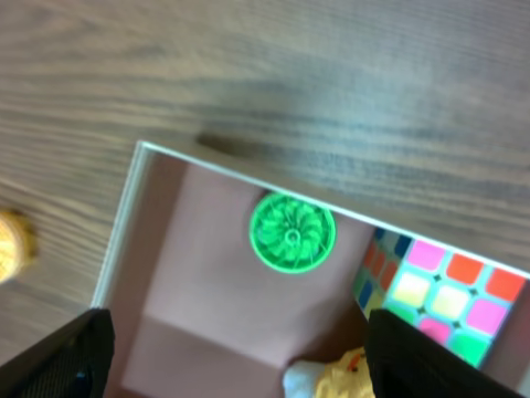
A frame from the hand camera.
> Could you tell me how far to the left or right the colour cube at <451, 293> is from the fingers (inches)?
4.2in to the right
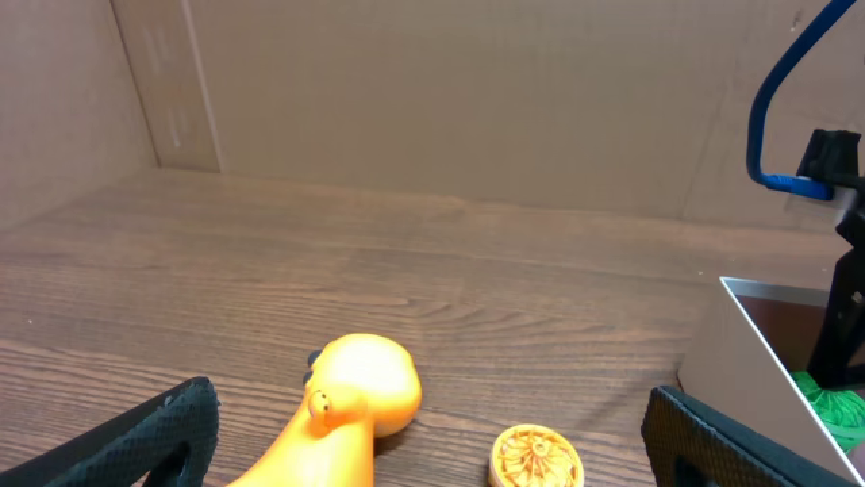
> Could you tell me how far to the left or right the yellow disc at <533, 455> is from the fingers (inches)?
2.3in to the right
